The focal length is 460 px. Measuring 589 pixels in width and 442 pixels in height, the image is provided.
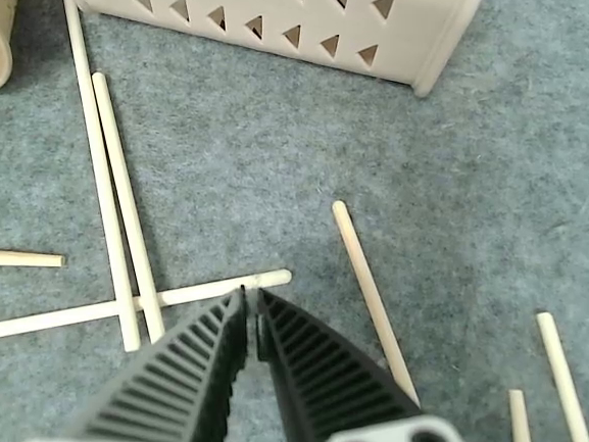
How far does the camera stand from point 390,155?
0.658ft

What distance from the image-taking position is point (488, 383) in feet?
0.57

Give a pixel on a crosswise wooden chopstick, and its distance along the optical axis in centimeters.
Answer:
[177,297], 17.7 centimeters

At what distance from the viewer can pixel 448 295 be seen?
0.18 meters

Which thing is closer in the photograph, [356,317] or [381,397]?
[381,397]

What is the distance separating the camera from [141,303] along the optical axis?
17.4 centimetres

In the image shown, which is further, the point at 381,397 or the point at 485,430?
the point at 485,430

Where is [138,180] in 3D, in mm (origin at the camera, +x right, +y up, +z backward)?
(-65, 17, -194)

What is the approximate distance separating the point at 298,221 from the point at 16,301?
0.373ft

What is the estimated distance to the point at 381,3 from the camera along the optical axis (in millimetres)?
171

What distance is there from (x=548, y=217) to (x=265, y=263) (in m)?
0.12

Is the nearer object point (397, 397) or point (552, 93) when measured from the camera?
point (397, 397)

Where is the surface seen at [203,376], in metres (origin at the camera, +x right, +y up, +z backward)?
(-0.019, -0.032, -0.094)

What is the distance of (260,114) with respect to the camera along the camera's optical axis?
205mm

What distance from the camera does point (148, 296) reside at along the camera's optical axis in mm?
173

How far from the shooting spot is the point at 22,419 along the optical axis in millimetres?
166

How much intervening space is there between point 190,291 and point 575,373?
0.15 metres

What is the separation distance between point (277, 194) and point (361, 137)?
46 millimetres
